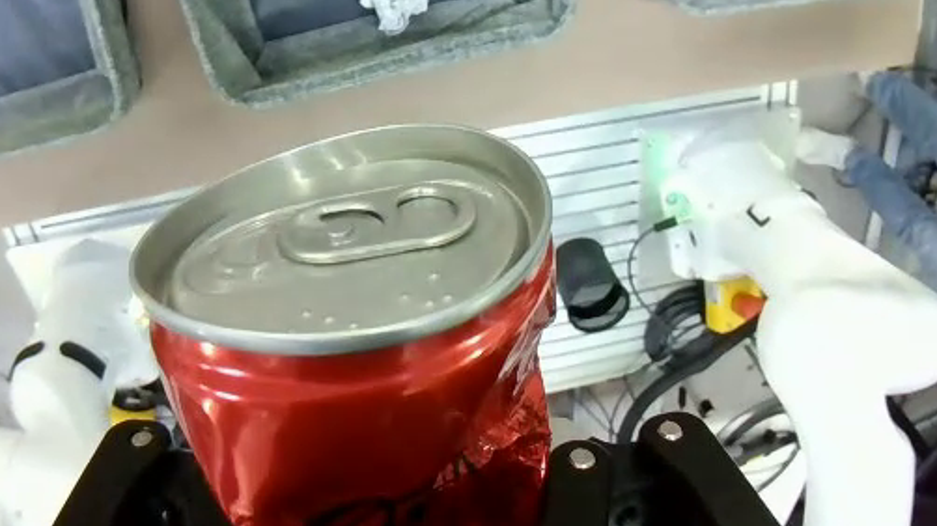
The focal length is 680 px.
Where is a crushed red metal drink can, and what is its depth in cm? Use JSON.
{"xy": [321, 403], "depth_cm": 9.0}
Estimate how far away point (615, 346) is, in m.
0.973
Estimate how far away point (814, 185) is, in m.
1.680
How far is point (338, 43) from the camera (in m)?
0.557
